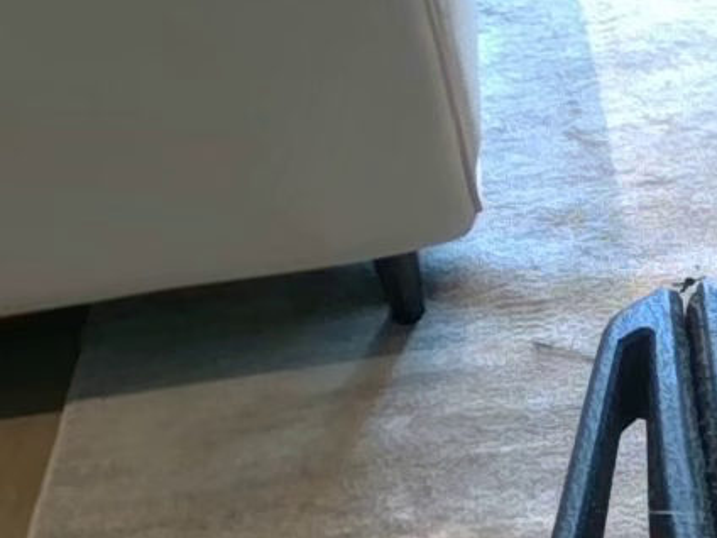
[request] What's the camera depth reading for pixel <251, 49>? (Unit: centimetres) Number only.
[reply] 83.5
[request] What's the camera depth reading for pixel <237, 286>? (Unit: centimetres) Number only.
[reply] 119.3
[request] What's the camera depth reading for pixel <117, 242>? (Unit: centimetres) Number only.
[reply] 96.6
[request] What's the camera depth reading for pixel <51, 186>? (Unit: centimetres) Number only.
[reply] 93.1
